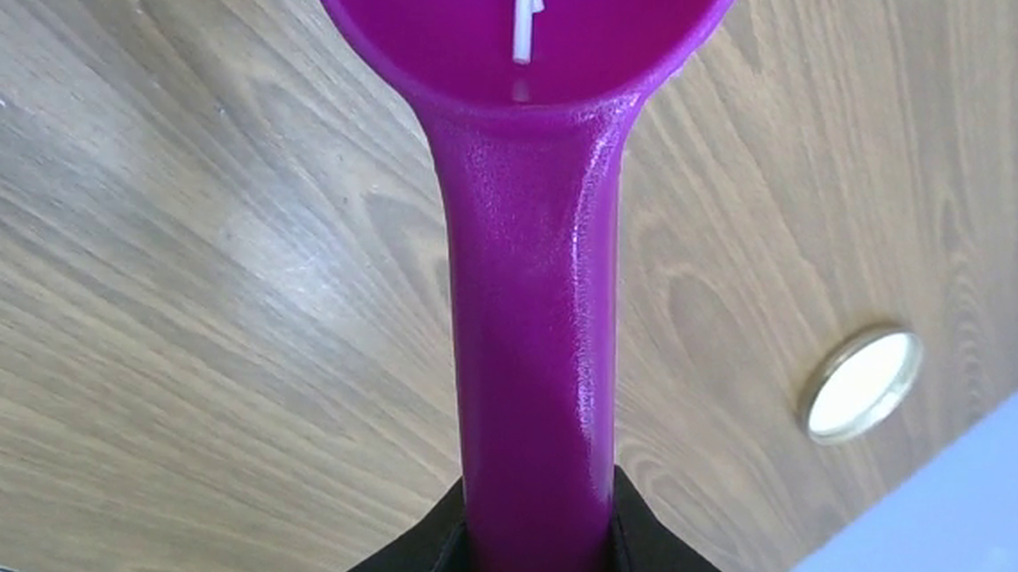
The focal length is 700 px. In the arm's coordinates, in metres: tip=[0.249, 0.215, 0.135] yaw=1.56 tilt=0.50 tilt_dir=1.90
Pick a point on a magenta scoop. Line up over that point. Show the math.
Magenta scoop: pixel (527, 138)
Going straight down, the gripper lands at: (385, 233)
Offset right in the picture ≈ -0.008 m, after correcting for the viewing angle (in raw pixels, the point is right of the landing spot)
Offset up in the picture ≈ 0.080 m
Picture right, in the arm's axes = (cos(yaw), sin(yaw)) = (cos(1.56), sin(1.56)) = (0.011, 1.000)
Picture up, in the arm's axes = (-sin(yaw), cos(yaw)) = (-1.000, 0.011)
Move = offset right × picture right + offset up × picture up = -0.008 × (0.011, 1.000) + 0.080 × (-1.000, 0.011) = (-0.080, -0.007) m
Goal = tip + move = (0.249, 0.215) + (-0.080, -0.007) = (0.169, 0.208) m
Length of the move = √((-0.080)² + (-0.007)²) = 0.080 m
Lined up before the move (within 0.02 m)? 0.080 ≥ 0.02, so no
